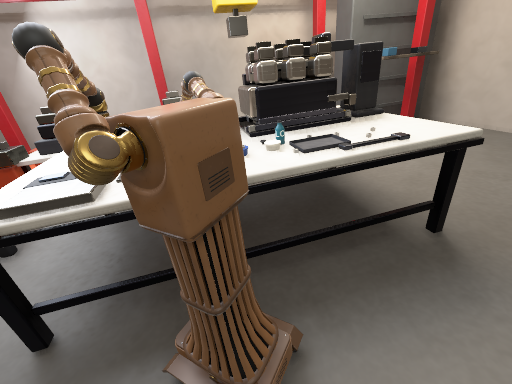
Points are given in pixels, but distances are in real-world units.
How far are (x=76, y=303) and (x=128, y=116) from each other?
138.1 cm

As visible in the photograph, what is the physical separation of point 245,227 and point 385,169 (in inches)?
84.27

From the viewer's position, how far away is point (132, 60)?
14.249 ft

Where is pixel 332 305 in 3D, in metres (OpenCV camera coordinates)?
(0.475, 0.704, 1.493)

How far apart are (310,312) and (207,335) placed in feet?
2.424

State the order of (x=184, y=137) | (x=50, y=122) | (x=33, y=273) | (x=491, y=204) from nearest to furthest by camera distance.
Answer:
(x=184, y=137)
(x=33, y=273)
(x=491, y=204)
(x=50, y=122)

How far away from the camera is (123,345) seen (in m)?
1.395

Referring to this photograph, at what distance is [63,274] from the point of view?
1990 mm

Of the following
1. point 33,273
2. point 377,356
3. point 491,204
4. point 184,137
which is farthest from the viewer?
point 491,204

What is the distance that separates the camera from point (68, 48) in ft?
13.258

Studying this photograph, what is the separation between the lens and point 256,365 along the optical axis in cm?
100.7

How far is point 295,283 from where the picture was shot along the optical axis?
1.672 metres

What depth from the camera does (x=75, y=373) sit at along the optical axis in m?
1.282

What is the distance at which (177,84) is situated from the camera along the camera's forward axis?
4.689 metres

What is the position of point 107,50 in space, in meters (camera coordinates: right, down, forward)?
(-2.587, -2.465, 4.190)

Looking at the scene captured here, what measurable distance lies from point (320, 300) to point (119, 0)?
207.81 inches

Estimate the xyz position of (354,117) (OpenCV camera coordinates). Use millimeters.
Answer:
(951, -720, 2324)

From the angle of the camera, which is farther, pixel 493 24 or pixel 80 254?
pixel 493 24

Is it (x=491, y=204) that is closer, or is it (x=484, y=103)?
(x=491, y=204)

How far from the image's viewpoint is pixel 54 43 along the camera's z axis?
0.576m

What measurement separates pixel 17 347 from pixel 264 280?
1552 mm

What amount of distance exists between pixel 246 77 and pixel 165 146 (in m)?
1.958

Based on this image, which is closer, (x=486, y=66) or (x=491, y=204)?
(x=491, y=204)
